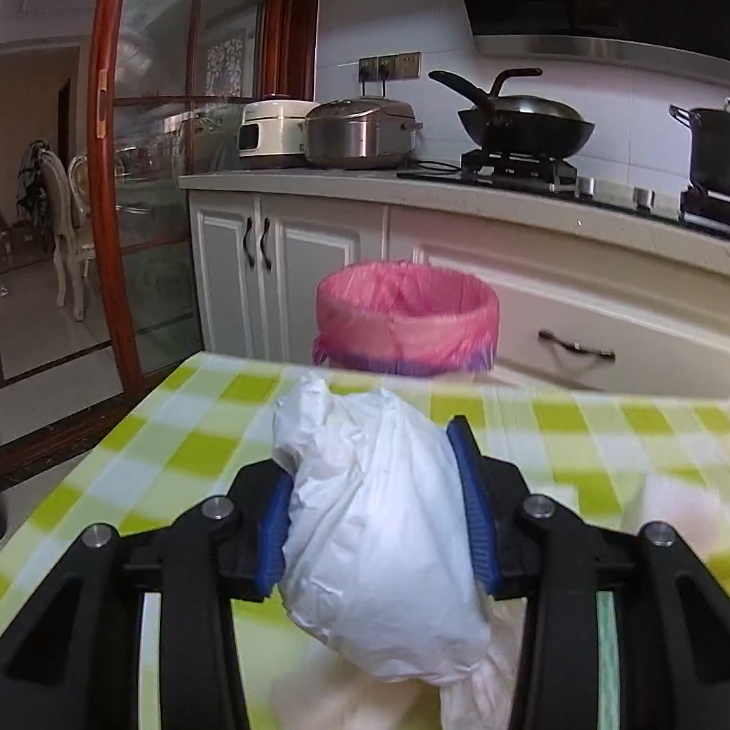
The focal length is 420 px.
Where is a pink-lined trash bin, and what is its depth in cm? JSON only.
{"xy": [432, 337], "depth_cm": 47.4}
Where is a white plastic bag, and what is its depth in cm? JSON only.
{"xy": [379, 579], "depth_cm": 7.3}
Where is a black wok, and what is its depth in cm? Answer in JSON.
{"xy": [514, 123], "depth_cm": 69.2}
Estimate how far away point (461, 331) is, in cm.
48.2
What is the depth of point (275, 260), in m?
0.97
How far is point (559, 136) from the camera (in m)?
0.70
